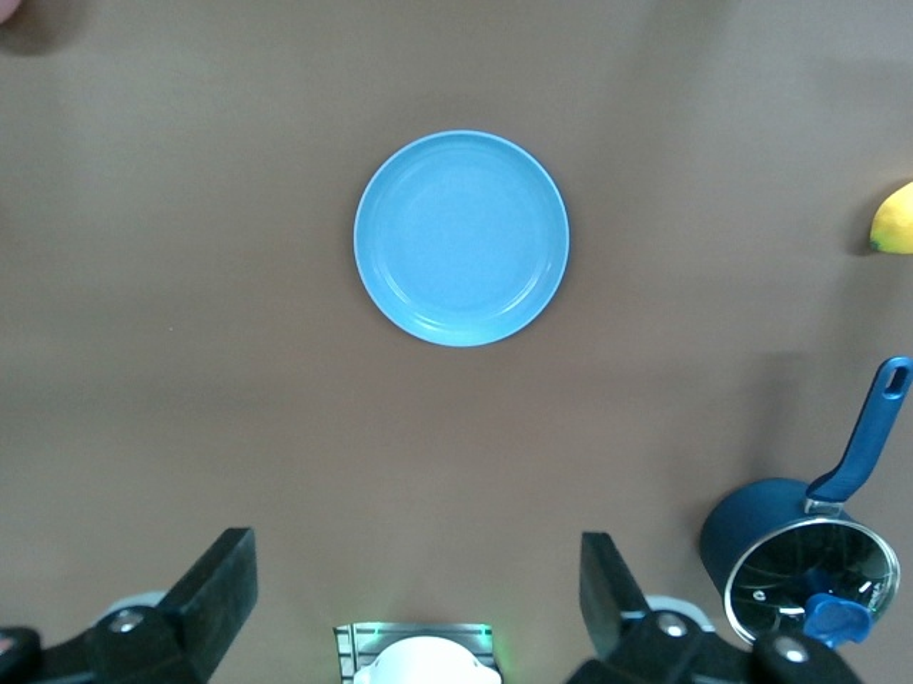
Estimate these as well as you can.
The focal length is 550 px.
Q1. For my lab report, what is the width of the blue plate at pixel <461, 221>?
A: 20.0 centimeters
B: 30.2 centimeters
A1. A

